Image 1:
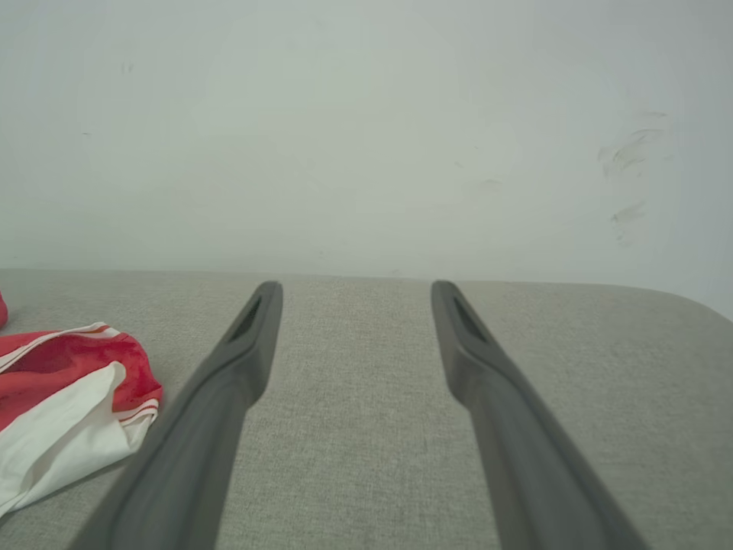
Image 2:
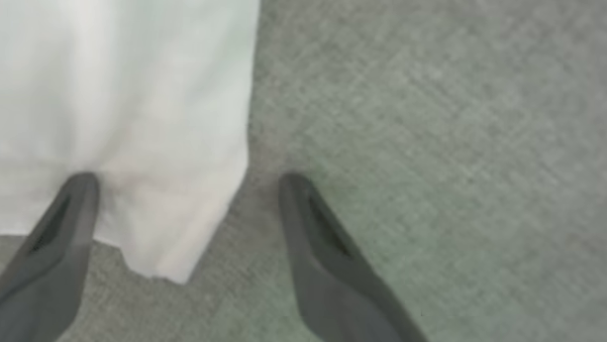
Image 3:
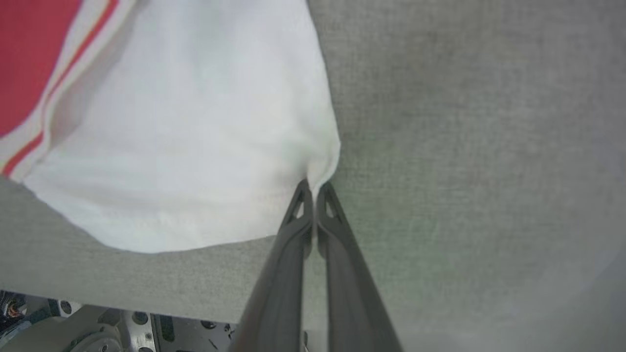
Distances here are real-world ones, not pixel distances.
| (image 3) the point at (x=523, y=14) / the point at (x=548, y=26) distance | 0.6 in |
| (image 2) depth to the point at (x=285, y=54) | 3.3 in |
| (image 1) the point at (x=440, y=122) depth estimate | 21.1 in |
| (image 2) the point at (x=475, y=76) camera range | 3.8 in |
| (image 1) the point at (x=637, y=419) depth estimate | 9.9 in |
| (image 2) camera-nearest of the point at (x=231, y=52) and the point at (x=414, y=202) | The point at (x=231, y=52) |
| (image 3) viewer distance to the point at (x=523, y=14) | 3.5 in |
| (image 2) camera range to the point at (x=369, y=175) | 3.9 in |
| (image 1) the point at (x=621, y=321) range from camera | 14.1 in |
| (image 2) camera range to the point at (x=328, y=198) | 3.9 in |
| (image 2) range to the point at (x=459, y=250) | 4.4 in |
